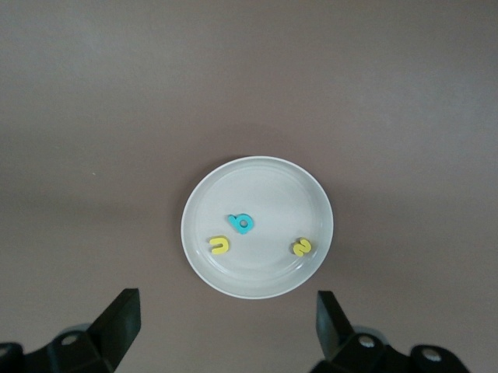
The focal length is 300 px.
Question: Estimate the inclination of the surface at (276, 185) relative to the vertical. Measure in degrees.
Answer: 82 degrees.

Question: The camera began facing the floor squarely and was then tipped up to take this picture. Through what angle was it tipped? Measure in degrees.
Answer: 13 degrees.

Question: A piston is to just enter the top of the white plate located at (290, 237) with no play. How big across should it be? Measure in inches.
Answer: 7.4 in.

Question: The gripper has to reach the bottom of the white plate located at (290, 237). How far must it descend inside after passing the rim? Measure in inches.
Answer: 0.8 in.

